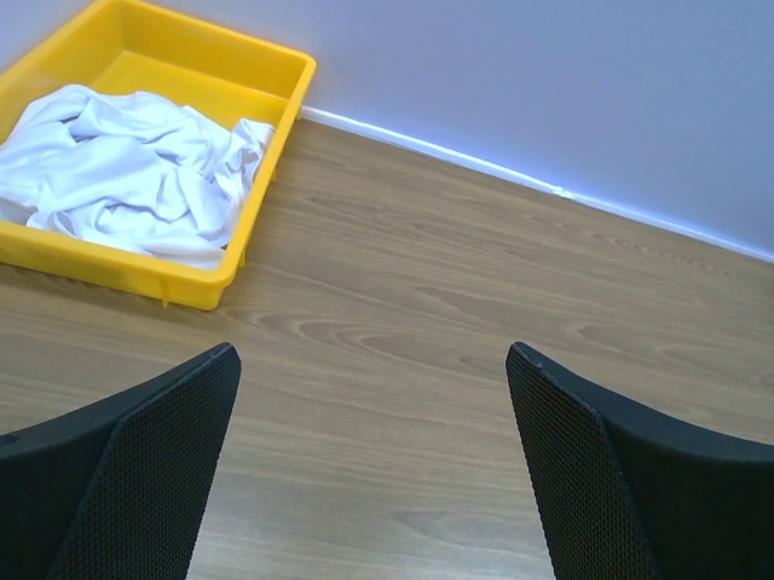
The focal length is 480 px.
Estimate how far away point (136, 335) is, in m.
0.372
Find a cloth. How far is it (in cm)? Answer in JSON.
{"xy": [133, 172], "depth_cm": 41.3}
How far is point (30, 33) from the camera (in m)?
0.446
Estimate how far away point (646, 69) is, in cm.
55.5
